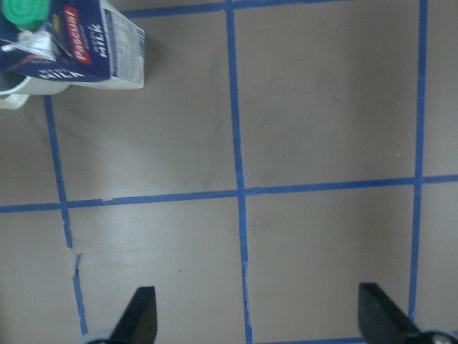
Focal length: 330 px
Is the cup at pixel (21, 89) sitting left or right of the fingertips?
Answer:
left
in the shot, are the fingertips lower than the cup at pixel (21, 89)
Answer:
yes
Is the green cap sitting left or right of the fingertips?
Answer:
left
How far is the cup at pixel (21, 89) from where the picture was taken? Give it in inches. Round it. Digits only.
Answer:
13
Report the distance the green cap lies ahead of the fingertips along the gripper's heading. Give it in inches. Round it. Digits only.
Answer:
3
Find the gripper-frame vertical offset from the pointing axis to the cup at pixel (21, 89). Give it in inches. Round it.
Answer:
up 5
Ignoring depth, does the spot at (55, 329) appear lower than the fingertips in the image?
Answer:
yes
